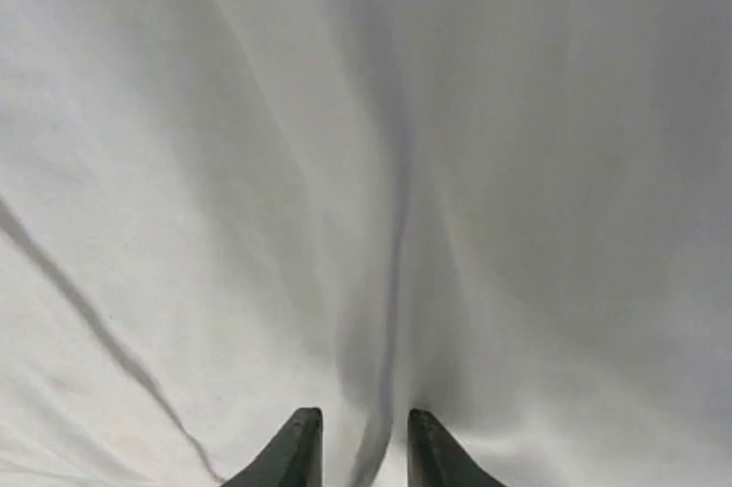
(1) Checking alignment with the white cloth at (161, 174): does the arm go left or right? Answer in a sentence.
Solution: To line up with the white cloth at (161, 174), the gripper must shift left.
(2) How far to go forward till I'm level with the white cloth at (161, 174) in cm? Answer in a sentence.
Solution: Ignoring sideways offset, the white cloth at (161, 174) is ahead of the fingertips along the gripper's axis by 2.8 cm.
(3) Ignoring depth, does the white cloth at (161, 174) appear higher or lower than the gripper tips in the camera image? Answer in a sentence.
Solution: In the camera image, the white cloth at (161, 174) appears higher than the gripper tips.
